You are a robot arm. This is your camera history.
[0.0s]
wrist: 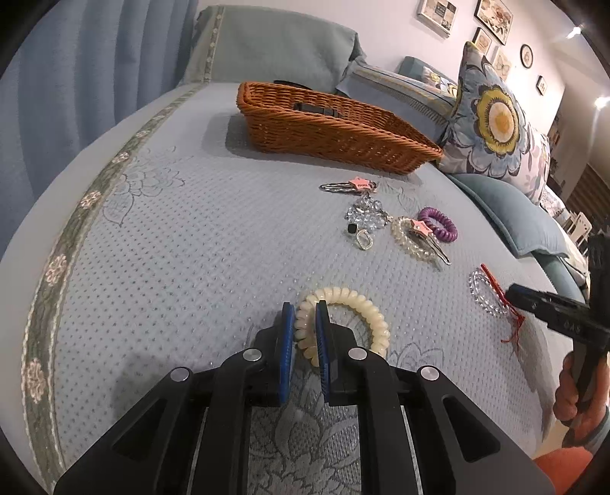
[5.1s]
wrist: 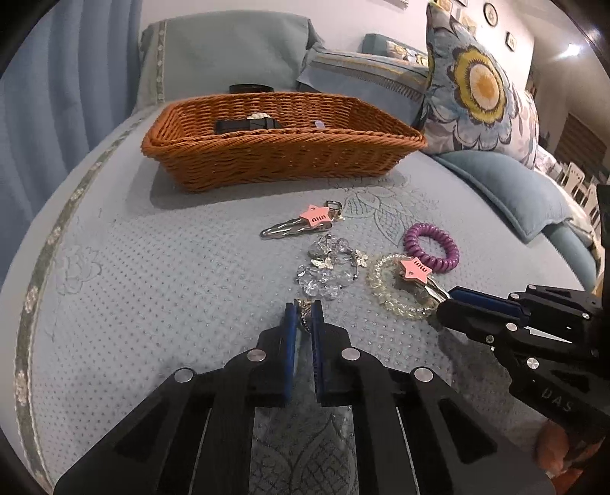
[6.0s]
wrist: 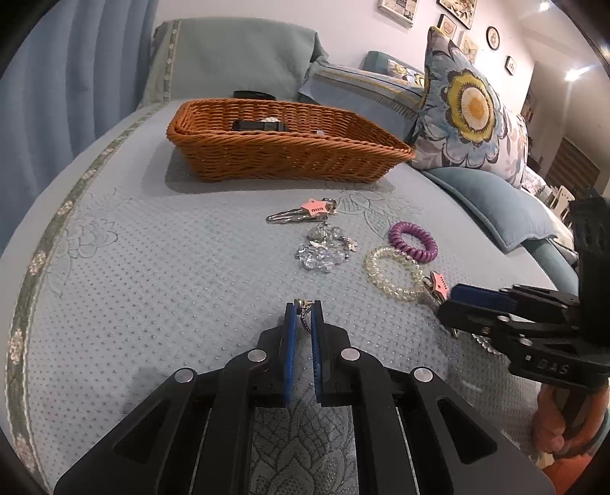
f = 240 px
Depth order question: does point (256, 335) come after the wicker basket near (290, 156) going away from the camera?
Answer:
no
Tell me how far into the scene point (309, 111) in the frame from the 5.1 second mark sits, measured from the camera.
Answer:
approx. 31.3 centimeters
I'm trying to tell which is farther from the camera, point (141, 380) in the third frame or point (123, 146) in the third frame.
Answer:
point (123, 146) in the third frame
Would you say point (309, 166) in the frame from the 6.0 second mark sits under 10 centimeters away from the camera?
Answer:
no
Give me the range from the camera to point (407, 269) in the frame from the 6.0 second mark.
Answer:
approx. 18.7 centimeters
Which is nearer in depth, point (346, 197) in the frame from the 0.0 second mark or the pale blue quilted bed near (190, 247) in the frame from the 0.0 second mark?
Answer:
the pale blue quilted bed near (190, 247) in the frame from the 0.0 second mark
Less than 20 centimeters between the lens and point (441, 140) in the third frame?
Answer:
no
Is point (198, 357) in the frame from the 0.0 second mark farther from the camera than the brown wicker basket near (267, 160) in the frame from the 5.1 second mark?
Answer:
no
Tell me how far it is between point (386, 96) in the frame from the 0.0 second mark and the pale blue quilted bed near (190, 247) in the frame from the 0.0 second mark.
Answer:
approx. 85.8 centimeters
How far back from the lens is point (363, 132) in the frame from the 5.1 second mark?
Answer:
approx. 18.8 centimeters
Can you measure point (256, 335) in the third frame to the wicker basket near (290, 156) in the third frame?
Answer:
approx. 17.4 centimeters
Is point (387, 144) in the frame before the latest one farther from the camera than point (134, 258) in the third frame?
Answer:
yes
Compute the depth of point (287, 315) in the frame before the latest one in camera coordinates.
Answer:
approx. 10.9 centimeters
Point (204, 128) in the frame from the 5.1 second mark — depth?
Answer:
approx. 27.4 centimeters
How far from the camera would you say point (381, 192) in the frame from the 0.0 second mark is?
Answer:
approx. 25.6 centimeters
